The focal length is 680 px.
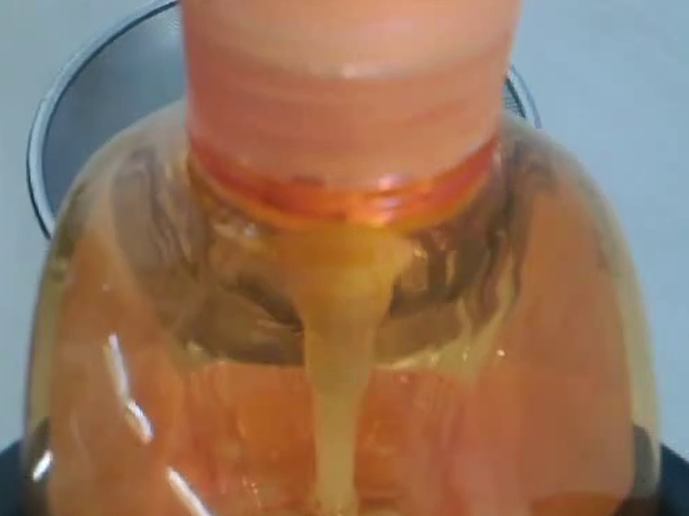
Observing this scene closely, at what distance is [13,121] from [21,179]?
51mm

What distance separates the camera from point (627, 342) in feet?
1.10

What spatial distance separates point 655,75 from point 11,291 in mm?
419

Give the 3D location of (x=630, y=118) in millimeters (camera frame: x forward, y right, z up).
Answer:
(436, 182, 89)

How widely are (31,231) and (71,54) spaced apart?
15.1cm

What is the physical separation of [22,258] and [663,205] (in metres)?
0.35

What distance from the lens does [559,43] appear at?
1.577ft

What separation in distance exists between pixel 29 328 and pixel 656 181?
0.35 metres

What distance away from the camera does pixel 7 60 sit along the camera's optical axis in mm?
447

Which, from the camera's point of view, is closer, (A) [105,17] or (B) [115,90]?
(B) [115,90]

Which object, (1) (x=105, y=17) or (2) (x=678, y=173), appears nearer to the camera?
(2) (x=678, y=173)

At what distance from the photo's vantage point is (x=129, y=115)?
13.39 inches

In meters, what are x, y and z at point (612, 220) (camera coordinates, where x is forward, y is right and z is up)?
(0.380, 0.148, 0.021)

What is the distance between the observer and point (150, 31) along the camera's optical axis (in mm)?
341

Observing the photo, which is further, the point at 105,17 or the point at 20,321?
the point at 105,17

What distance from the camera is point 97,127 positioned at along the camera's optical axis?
32.4cm

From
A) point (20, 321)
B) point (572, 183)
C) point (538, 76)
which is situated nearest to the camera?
point (20, 321)

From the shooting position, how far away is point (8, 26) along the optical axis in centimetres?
46.8

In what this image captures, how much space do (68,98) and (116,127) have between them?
2.8 centimetres

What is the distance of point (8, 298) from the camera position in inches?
13.34

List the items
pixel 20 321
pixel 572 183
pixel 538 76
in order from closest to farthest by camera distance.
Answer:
1. pixel 20 321
2. pixel 572 183
3. pixel 538 76

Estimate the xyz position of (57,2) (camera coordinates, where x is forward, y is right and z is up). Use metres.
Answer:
(0.487, -0.206, 0.184)

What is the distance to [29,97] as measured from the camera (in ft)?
1.40
